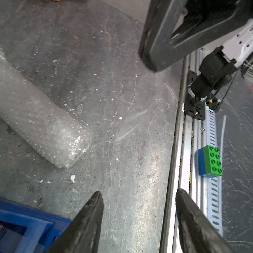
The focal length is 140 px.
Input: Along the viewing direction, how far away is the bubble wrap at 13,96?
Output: 23.6 cm
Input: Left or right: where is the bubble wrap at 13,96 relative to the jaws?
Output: left
